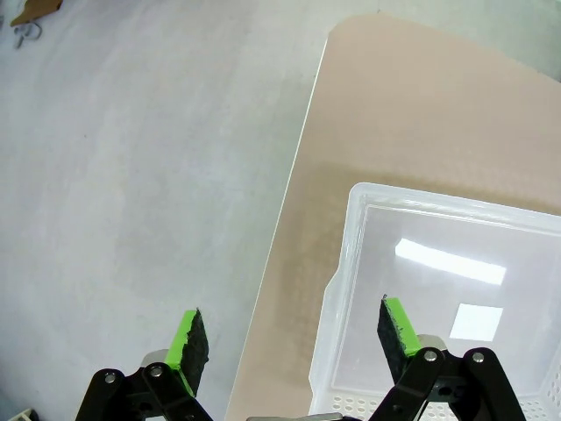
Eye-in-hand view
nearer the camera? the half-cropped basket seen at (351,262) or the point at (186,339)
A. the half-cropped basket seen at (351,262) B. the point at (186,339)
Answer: B
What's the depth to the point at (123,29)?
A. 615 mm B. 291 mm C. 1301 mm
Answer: C
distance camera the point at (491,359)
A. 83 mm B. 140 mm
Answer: A
